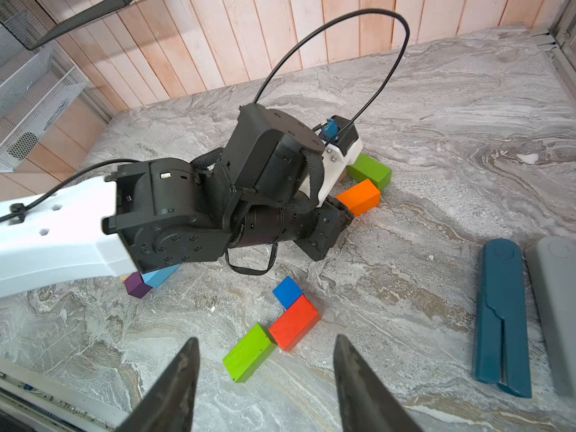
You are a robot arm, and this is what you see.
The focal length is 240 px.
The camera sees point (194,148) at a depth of 57 centimeters.
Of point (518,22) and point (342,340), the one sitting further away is point (518,22).
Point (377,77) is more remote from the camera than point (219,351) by 19 centimeters.
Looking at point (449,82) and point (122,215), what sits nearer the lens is point (122,215).
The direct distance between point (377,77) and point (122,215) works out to 54 centimeters.
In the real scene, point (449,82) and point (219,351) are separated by 57 centimeters, point to point.
